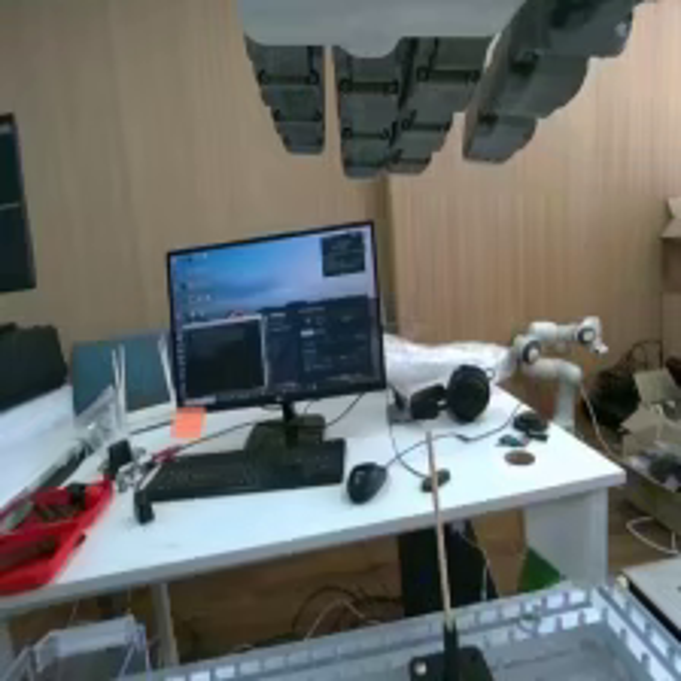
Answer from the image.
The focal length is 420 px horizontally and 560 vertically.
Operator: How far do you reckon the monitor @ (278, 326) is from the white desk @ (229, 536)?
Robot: Estimated: 423 mm.
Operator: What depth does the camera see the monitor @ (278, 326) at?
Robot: Looks like 1032 mm.
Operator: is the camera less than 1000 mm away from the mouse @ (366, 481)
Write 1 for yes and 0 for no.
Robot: 1
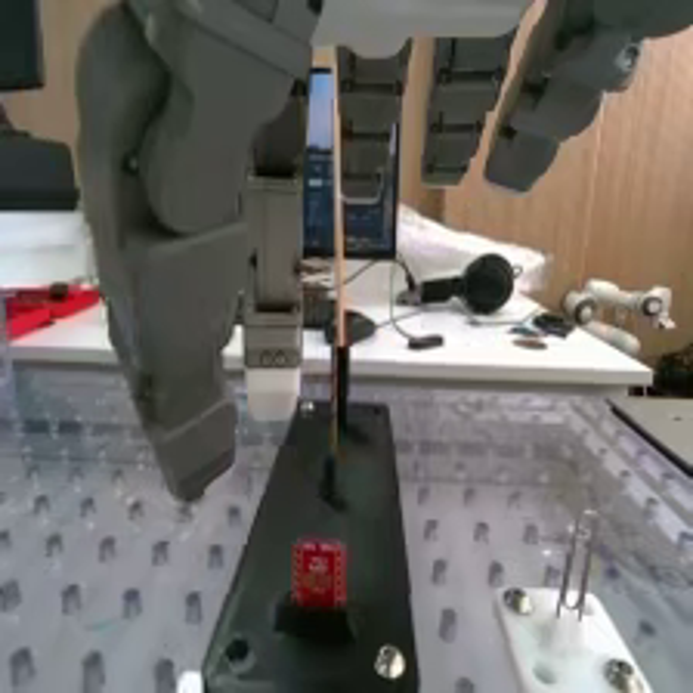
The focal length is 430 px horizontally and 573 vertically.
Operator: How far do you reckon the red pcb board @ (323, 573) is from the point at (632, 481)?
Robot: Estimated: 199 mm.
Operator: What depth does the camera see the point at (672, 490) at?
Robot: Looks like 237 mm.
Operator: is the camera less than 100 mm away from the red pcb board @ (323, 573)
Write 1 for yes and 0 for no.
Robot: 0
